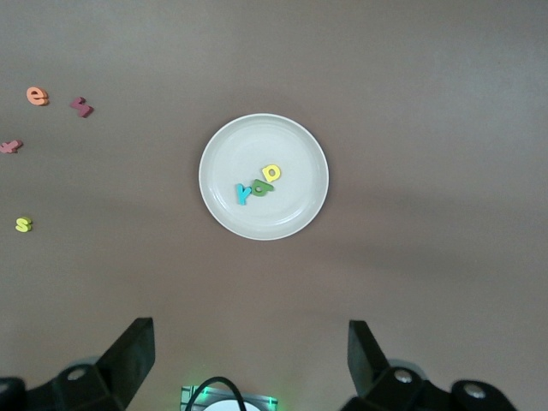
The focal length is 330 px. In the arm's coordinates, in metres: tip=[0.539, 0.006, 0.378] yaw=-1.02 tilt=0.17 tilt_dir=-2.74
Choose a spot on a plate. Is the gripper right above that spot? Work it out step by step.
Plate: pixel (253, 141)
Spot straight below the gripper: (272, 178)
Gap right in the picture ≈ -0.030 m
Gap up in the picture ≈ 0.057 m
Picture right, in the arm's axes = (cos(yaw), sin(yaw)) = (cos(-1.02), sin(-1.02)) = (0.523, -0.852)
Picture up, in the arm's axes = (-sin(yaw), cos(yaw)) = (0.852, 0.523)
Move = gap right · picture right + gap up · picture up = -0.030 · (0.523, -0.852) + 0.057 · (0.852, 0.523) = (0.033, 0.055) m
New position = tip + move = (0.539, 0.006) + (0.033, 0.055) = (0.572, 0.061) m
Length of the move = √(0.033² + 0.055²) = 0.064 m
Lined up (within 0.02 m)? 0.064 ≥ 0.02, so no
